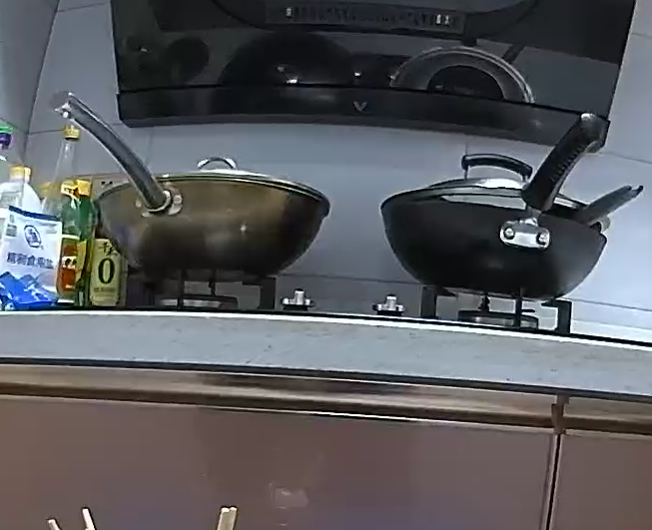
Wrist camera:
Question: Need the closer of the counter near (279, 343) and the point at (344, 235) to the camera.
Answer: the counter near (279, 343)

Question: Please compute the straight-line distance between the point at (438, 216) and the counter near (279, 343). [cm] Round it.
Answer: about 32 cm

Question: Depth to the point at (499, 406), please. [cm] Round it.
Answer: about 51 cm

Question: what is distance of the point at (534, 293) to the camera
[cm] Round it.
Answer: about 77 cm

